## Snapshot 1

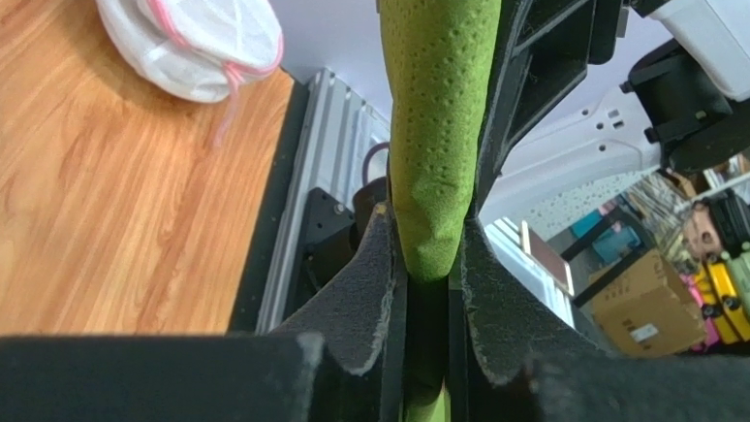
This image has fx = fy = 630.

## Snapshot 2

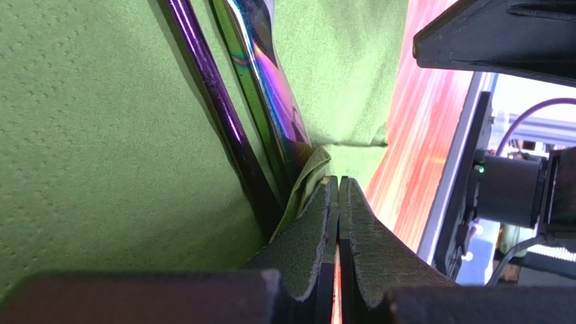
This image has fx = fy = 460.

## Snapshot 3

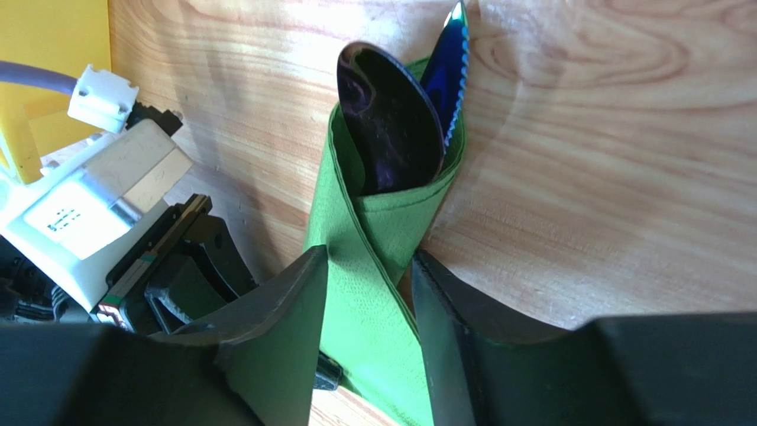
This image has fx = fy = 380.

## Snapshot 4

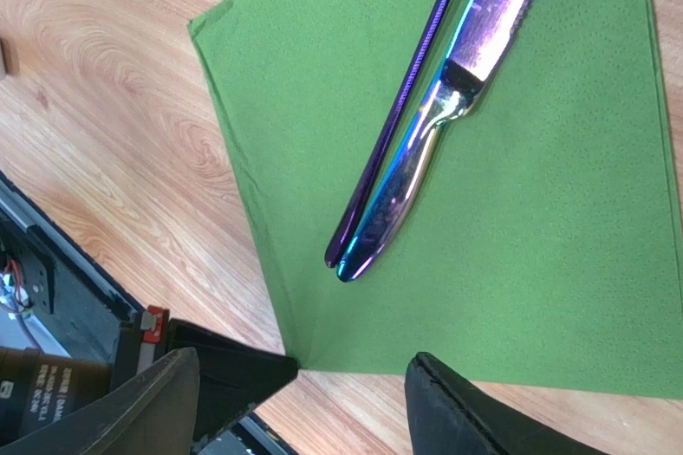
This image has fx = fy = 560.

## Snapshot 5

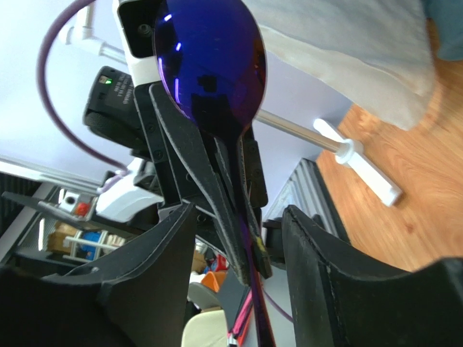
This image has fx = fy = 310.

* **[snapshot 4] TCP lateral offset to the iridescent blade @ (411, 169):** 4.6 cm to the right
